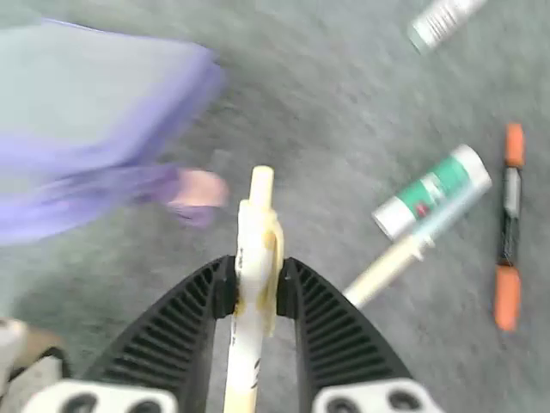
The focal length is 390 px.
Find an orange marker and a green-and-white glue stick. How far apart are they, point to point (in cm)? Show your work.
Orange marker: at (510, 225), depth ≈ 28.1 cm
Green-and-white glue stick: at (431, 190), depth ≈ 27.1 cm
Gap in the image plane ≈ 6.6 cm
Depth gap = 28.1 - 27.1 = 1.0 cm
Distance = sqrt(gap in the image plane^2 + depth gap^2) = sqrt(6.6^2 + 1.0^2) = 6.7 cm
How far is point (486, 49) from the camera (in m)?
0.29
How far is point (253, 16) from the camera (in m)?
0.29
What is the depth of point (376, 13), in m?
0.29
